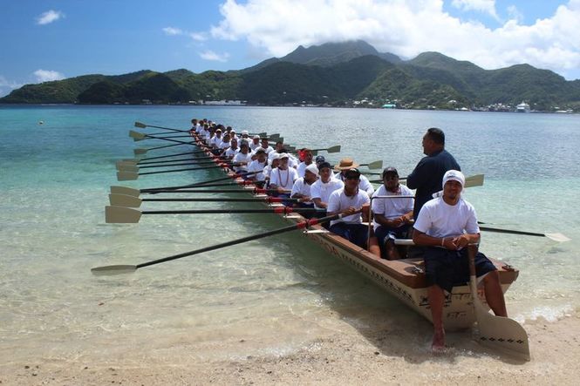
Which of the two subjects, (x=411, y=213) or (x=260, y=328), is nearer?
(x=260, y=328)

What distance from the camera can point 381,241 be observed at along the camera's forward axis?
661cm

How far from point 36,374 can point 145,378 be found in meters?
1.17

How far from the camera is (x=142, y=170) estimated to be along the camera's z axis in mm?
19266

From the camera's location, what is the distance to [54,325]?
5781 millimetres

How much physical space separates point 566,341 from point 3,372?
6.18 meters

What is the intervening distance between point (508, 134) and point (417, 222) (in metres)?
50.2

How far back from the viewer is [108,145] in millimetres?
30891

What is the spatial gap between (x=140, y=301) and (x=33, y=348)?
158cm

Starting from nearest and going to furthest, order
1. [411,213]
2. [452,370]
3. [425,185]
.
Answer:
[452,370], [425,185], [411,213]

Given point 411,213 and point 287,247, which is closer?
point 411,213

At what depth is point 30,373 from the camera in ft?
15.4

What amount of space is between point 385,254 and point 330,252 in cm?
137

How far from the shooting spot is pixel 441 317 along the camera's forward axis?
4.95 m

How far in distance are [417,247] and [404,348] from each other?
1.35m

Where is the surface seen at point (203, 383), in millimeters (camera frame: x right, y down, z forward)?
(-857, 1897, 4477)

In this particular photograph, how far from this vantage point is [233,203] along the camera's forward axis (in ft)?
43.3

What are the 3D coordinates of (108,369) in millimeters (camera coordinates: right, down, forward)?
(-1921, 1865, 4773)

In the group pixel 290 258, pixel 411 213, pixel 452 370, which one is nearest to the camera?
pixel 452 370

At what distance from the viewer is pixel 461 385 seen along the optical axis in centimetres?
430

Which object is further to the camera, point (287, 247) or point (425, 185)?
point (287, 247)

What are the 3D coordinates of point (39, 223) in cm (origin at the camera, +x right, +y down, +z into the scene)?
(-585, 71, 1053)

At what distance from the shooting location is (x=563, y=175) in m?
19.8
